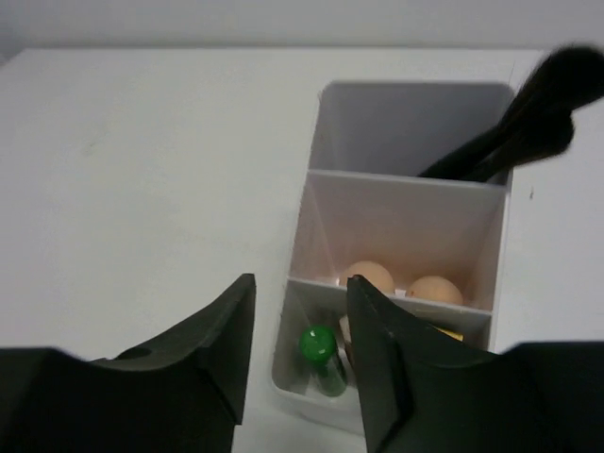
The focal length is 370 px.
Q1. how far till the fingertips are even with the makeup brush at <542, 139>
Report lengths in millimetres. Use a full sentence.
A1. In the gripper's forward direction, the gap from the tips to the makeup brush at <542, 139> measures 33 millimetres.

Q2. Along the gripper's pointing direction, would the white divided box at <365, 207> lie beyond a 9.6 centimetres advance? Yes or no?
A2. No.

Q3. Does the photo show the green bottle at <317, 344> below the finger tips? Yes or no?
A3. Yes.

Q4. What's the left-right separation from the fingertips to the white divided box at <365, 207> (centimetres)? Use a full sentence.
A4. The lateral shift required before the jaws line up with the white divided box at <365, 207> is 3.4 centimetres right.

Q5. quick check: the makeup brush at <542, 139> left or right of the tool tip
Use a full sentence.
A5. Relative to the end effector, the makeup brush at <542, 139> falls on the right.

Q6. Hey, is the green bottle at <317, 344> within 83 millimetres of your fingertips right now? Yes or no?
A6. Yes.

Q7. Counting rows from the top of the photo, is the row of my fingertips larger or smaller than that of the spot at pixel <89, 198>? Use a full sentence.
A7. The row number is larger for the fingertips.

